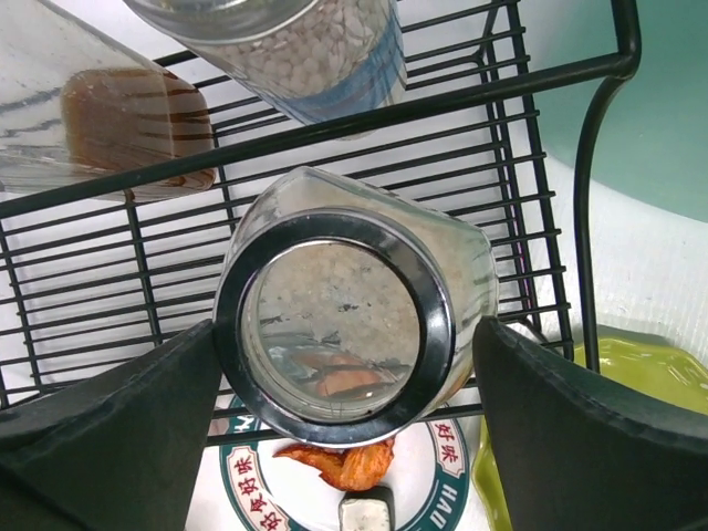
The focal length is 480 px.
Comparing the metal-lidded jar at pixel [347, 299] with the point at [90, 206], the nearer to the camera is the metal-lidded jar at pixel [347, 299].
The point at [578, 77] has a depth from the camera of one hundred seventeen millimetres.
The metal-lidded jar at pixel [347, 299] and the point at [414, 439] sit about two hundred eighty-four millimetres from each other.
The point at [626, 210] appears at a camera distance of three hundred forty-three millimetres.
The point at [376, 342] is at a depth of one hundred twenty-eight millimetres.
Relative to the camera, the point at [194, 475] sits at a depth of one hundred twenty-two millimetres.
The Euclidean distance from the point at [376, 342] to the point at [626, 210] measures two hundred ninety-three millimetres.
